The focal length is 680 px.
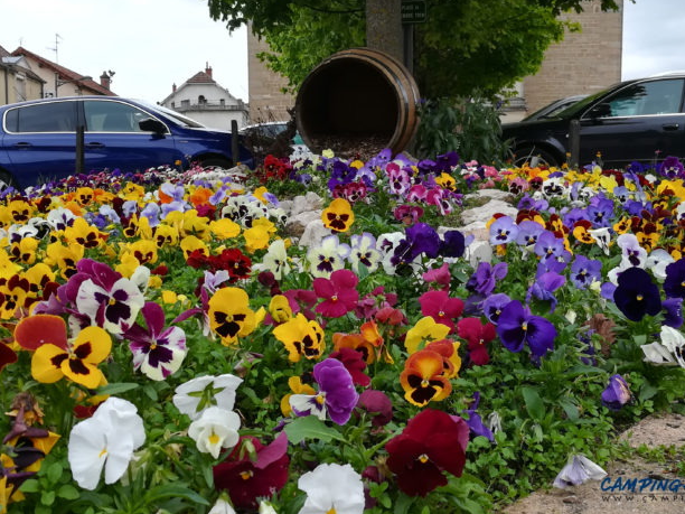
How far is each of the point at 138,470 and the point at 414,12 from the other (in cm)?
767

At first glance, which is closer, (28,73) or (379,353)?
(379,353)

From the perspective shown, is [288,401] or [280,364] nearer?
[288,401]

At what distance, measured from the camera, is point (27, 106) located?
10254mm

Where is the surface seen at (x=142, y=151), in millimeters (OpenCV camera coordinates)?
(-2785, -1466, 9555)

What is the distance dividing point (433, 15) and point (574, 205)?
234 inches

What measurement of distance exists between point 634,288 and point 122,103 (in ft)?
29.4

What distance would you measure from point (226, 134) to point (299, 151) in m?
1.50

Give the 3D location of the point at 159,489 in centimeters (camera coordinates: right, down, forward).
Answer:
(-35, 45, 133)

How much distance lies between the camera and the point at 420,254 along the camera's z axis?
110 inches

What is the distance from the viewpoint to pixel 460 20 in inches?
379

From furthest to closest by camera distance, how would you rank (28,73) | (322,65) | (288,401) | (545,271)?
(28,73)
(322,65)
(545,271)
(288,401)

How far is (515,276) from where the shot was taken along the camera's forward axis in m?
3.04

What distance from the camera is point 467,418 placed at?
6.42ft

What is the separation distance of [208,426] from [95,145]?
9.20 metres

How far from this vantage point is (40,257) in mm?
3422

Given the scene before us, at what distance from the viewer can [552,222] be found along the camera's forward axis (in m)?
3.09

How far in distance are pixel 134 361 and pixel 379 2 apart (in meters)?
7.20

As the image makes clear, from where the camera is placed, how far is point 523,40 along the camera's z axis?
14.3m

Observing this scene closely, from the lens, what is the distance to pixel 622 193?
4854 millimetres

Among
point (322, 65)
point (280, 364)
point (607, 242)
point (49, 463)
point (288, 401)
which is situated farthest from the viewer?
point (322, 65)

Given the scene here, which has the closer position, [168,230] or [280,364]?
[280,364]

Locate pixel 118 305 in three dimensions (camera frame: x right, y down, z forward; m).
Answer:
(-0.53, 0.11, 1.63)
